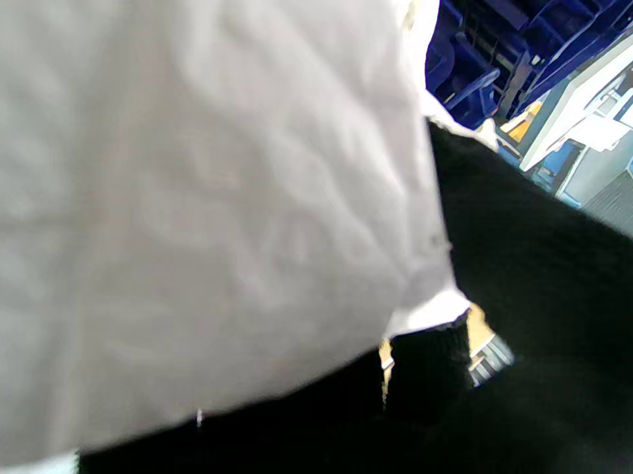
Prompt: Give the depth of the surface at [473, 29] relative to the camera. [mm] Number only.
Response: 377

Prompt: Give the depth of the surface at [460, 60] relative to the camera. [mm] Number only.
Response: 250

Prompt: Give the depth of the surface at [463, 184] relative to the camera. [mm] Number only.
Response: 74

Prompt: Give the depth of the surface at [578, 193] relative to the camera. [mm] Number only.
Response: 534

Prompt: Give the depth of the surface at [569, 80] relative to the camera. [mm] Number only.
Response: 609

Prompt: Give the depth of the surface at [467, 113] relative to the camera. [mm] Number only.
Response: 335

